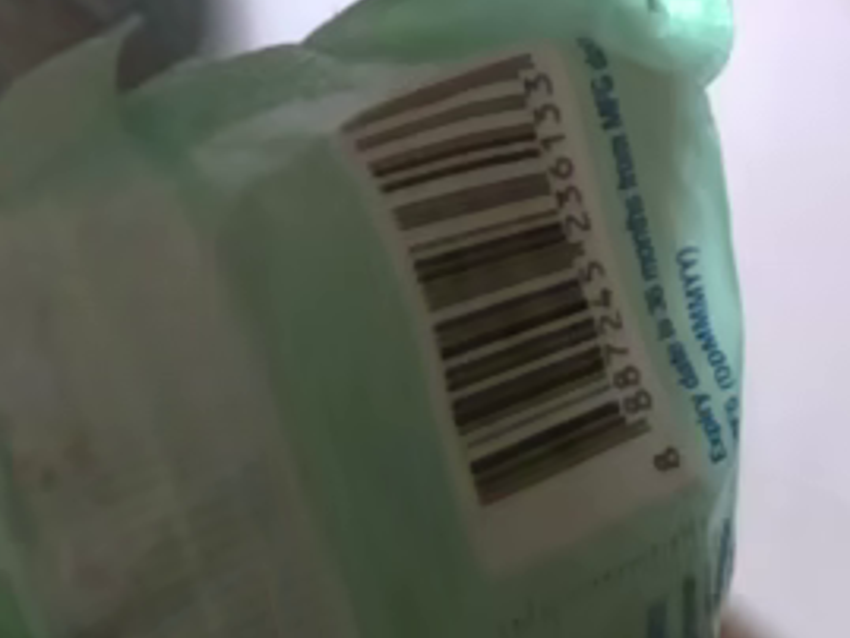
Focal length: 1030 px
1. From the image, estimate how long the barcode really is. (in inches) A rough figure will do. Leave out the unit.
1
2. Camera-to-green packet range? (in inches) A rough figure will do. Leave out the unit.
3
